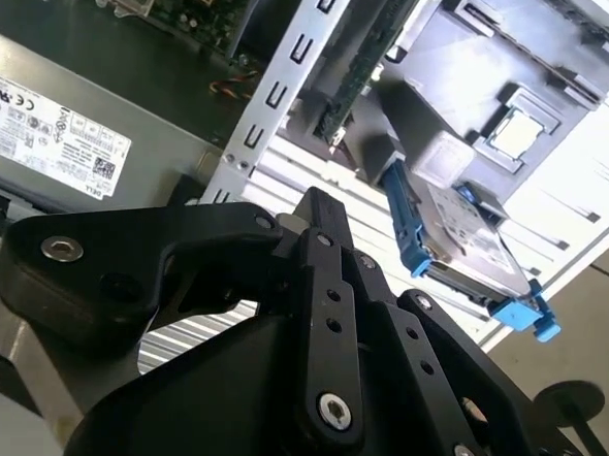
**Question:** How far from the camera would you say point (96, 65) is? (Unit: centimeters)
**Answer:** 20.7 centimeters from the camera.

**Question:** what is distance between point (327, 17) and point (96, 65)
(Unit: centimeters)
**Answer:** Somewhere around 12.5 centimeters.

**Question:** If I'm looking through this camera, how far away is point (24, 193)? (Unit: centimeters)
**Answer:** Roughly 22.2 centimeters.

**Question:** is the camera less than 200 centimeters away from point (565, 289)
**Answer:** Yes.

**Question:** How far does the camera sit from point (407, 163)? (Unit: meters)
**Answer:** Point (407, 163) sits about 0.231 meters away.

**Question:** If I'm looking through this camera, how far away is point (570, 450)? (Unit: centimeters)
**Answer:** 8.0 centimeters.

